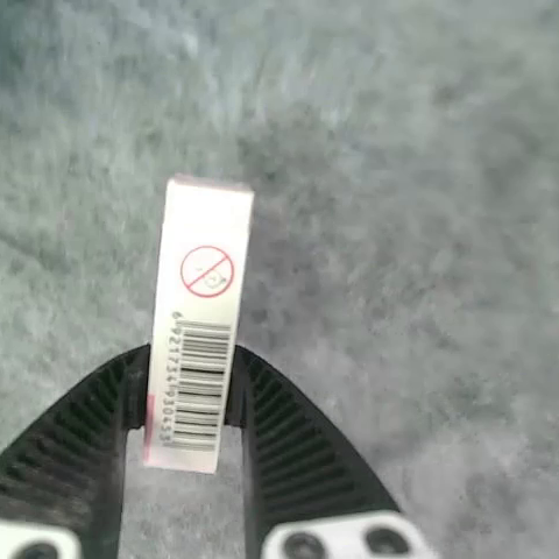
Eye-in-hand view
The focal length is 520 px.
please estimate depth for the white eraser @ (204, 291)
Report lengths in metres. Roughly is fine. Seen from the camera, the white eraser @ (204, 291) lies at a depth of 0.11m.
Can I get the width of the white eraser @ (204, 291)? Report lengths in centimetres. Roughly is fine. The true width of the white eraser @ (204, 291) is 2cm.
